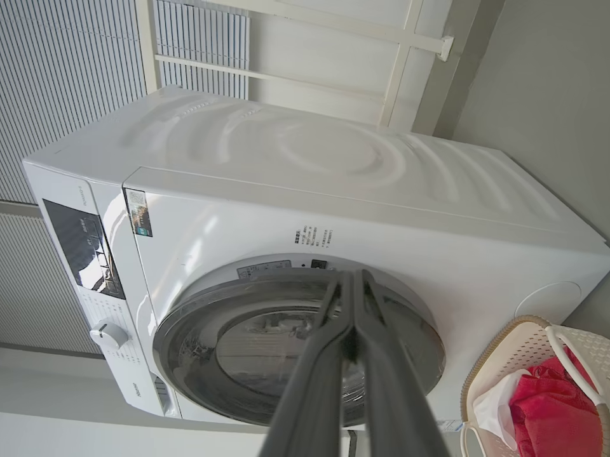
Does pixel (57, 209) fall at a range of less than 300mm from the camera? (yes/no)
No
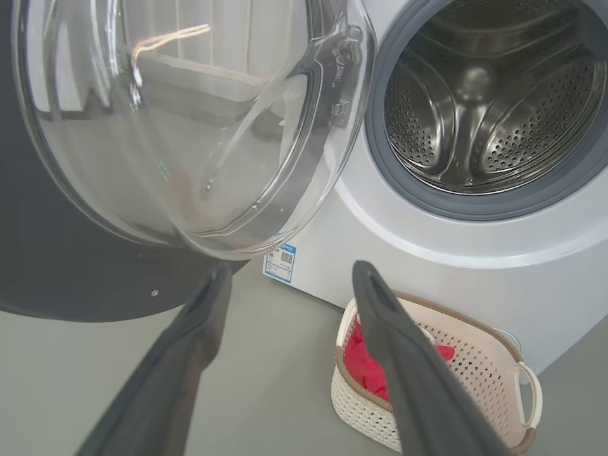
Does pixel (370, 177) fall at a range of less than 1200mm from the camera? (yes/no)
Yes
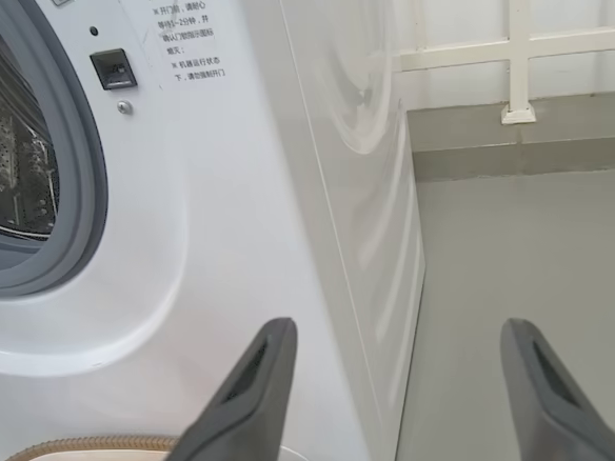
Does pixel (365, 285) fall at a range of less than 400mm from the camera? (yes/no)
No
